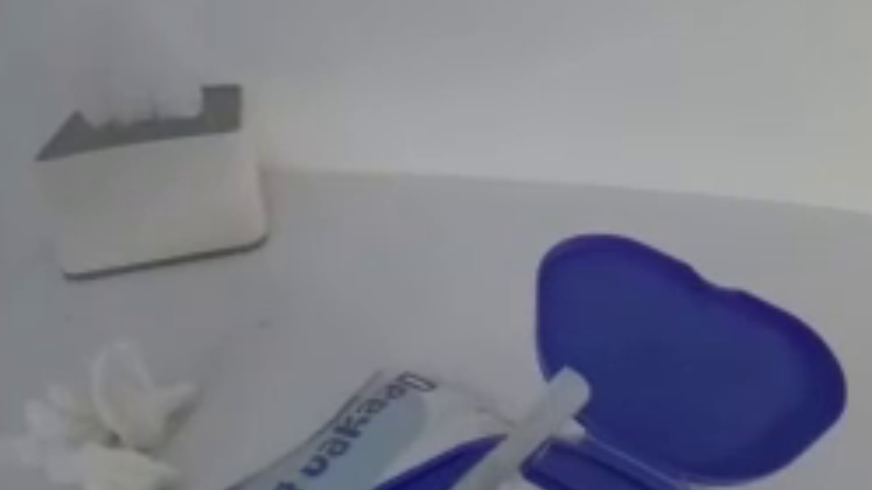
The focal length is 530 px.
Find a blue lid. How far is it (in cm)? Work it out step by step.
Pixel: (709, 383)
Opposite edges: (537, 304), (819, 437)
Size in the image = √((819 − 537)² + (437 − 304)²) = 312 px
Real size ≈ 10.1 cm
Depth = focal length × real size / size in the image = 530 × 10.1 / 312 = 17.2 cm
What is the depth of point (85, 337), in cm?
21.7
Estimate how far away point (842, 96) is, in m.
0.383
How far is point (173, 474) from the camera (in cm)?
16.3
